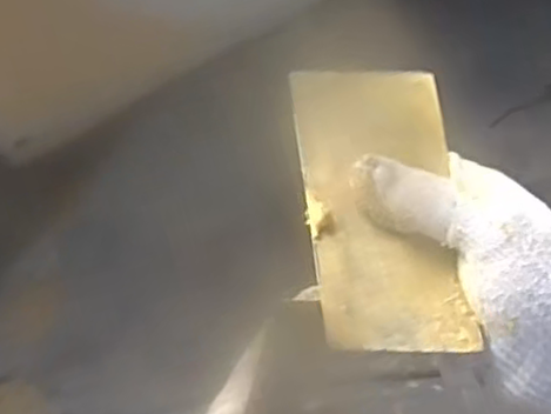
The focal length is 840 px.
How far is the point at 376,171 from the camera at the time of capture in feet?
1.124

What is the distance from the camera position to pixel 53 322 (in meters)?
1.694

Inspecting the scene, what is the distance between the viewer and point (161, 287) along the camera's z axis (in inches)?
66.80

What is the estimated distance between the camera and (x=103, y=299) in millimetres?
1698

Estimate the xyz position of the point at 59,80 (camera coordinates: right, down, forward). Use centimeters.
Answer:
(-30.9, -18.4, 132.1)

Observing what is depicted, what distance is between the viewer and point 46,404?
1612 mm

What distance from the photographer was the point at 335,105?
370 millimetres

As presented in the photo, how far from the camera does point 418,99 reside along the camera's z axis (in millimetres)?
385

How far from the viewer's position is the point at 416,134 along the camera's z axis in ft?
1.234

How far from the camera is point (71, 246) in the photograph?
5.518 feet

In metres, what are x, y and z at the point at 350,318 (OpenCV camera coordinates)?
(0.030, 0.043, 0.319)
